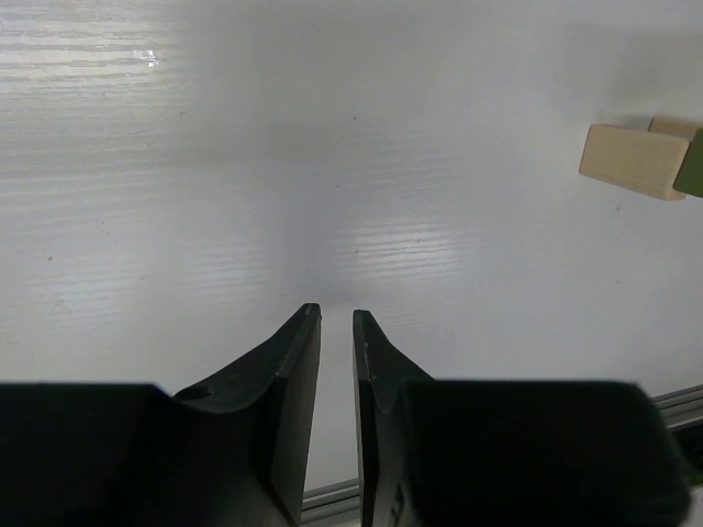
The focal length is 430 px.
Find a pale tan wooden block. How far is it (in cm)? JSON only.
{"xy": [640, 161], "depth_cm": 22.5}
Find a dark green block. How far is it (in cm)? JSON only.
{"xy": [689, 180], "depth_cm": 20.4}
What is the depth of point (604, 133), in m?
0.246
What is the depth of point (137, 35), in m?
0.171
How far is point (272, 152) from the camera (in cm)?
20.5
